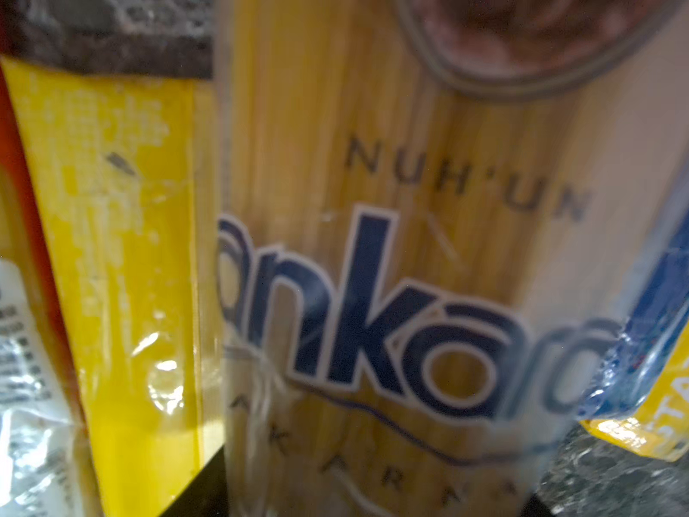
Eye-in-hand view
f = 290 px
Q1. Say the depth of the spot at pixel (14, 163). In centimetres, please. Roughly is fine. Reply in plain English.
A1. Its depth is about 8 cm.

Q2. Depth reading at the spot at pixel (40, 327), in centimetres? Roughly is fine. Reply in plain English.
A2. Around 9 cm.

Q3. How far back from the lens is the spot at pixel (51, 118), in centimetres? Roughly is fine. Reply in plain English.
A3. I'd say 8 cm.

